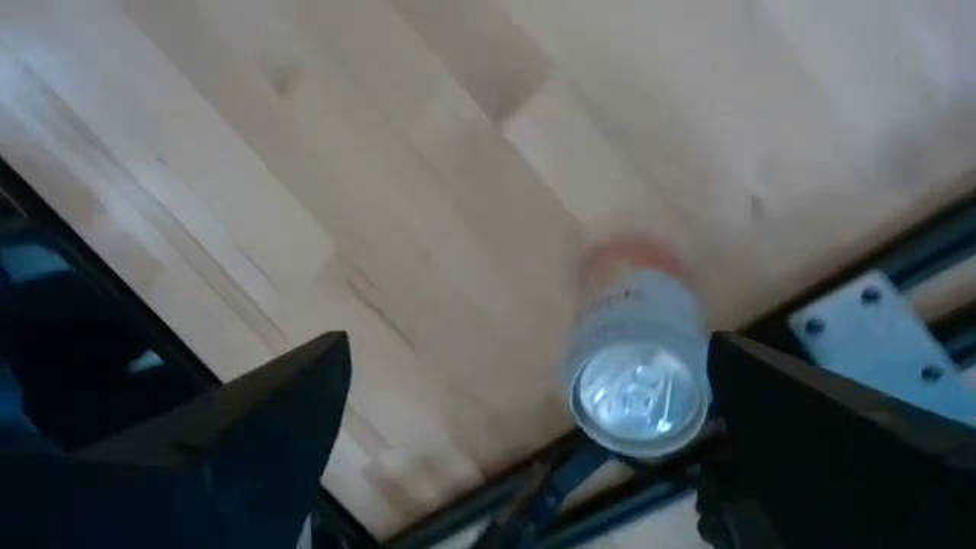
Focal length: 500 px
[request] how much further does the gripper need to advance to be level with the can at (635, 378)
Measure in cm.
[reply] around 7.3 centimeters
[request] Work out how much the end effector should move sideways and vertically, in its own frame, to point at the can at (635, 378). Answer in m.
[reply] 0.049 meters right, then 0.051 meters down
